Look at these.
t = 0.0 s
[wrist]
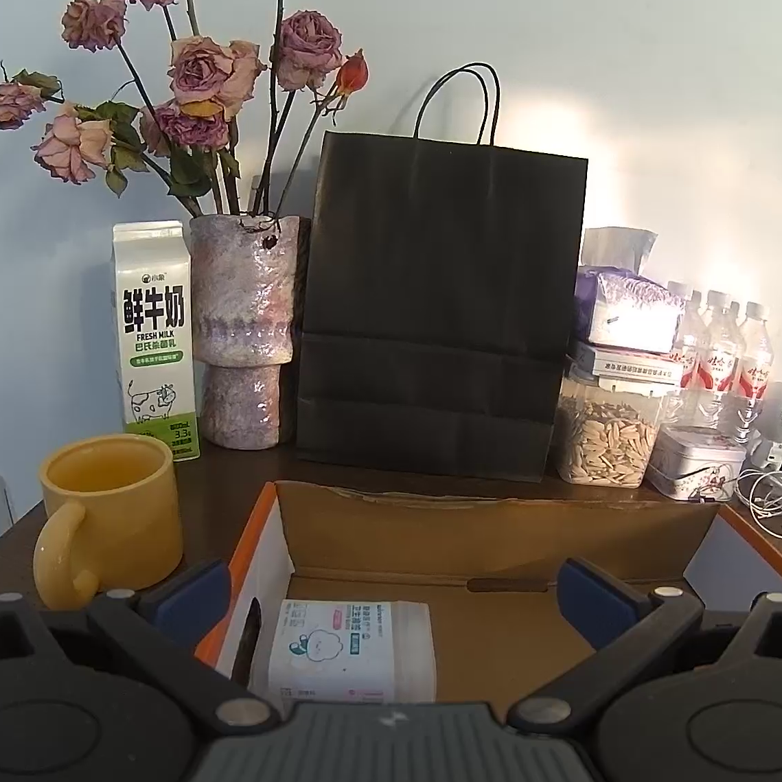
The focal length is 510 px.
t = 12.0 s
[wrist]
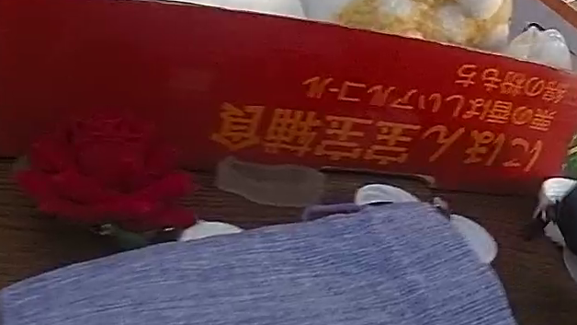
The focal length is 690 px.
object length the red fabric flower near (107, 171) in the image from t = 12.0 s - 5.7cm
